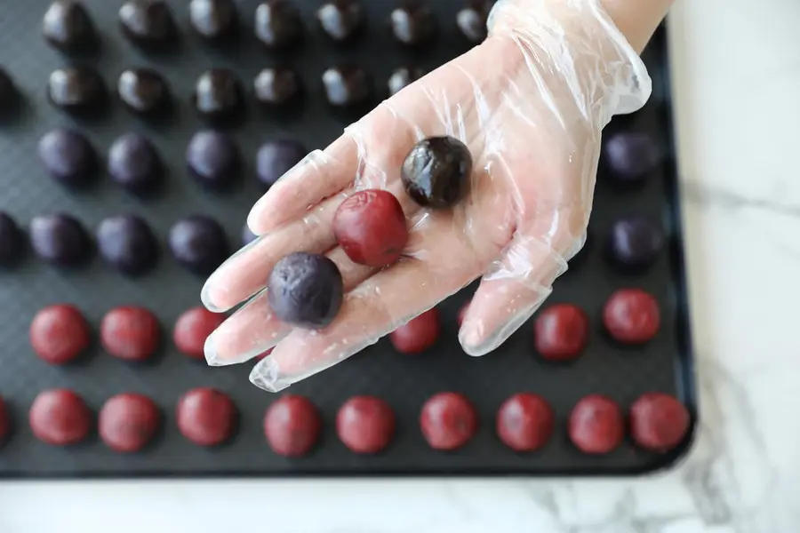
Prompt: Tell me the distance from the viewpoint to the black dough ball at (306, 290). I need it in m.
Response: 0.434 m.

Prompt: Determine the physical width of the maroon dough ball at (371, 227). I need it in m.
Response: Looks like 0.030 m.

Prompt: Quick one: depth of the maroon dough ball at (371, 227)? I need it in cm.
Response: 44.5 cm.

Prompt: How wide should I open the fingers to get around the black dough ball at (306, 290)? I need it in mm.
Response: The black dough ball at (306, 290): about 30 mm.

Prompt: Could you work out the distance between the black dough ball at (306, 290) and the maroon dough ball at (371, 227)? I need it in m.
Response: The distance is about 0.035 m.

